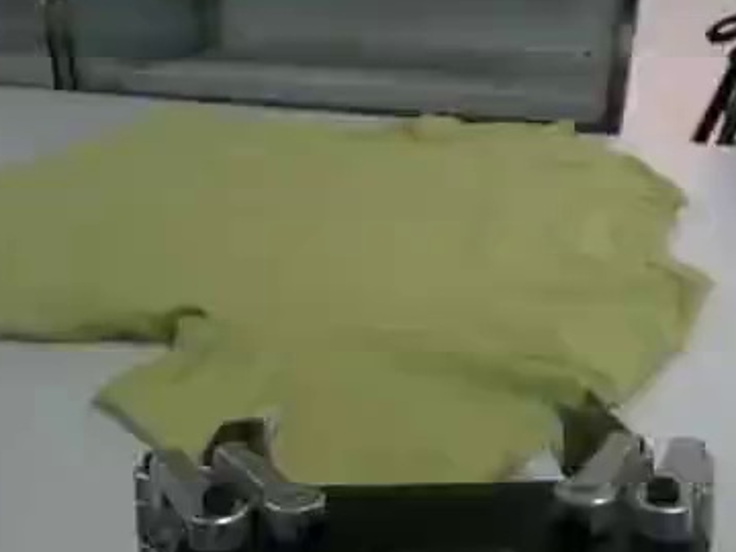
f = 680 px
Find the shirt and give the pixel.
[336, 242]
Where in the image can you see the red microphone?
Red microphone not found
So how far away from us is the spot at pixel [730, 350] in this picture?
Approx. 299 mm
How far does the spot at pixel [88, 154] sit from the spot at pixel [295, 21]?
Approx. 1052 mm
